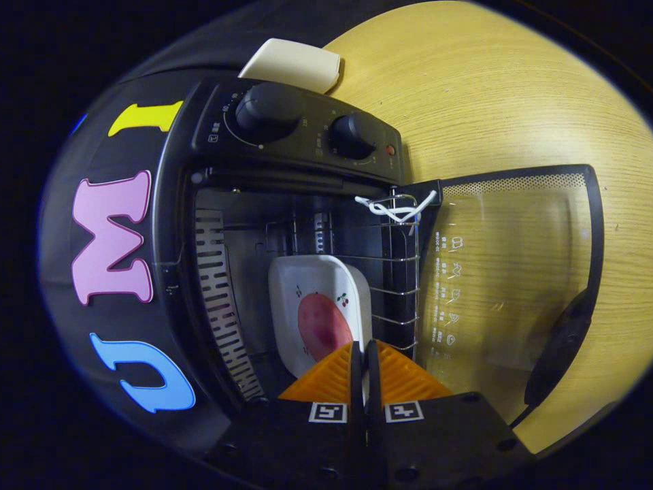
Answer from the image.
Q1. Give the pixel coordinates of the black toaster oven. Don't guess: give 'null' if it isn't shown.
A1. x=296, y=135

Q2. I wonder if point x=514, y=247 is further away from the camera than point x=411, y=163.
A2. no

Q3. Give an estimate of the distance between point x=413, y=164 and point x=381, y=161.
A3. Roughly 5.8 centimetres in a straight line.

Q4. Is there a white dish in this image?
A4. yes

